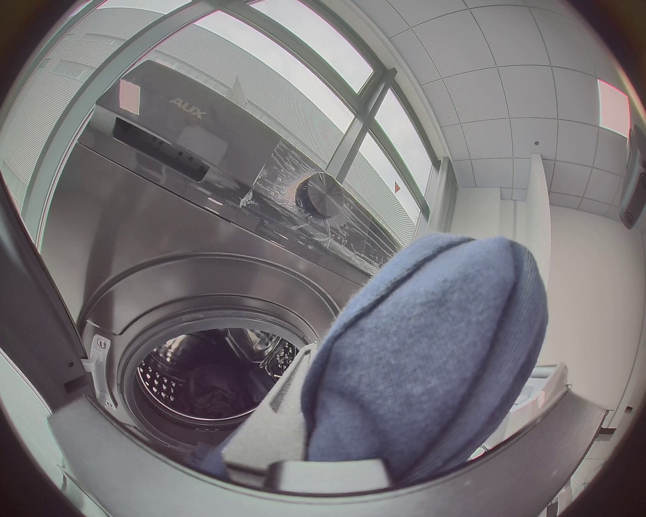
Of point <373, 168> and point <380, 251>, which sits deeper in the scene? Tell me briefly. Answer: Point <373, 168> sits farther back.
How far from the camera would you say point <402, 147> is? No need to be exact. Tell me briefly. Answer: Maybe 1.58 metres.
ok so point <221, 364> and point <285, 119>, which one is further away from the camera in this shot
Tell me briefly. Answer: Point <285, 119> lies farther out.
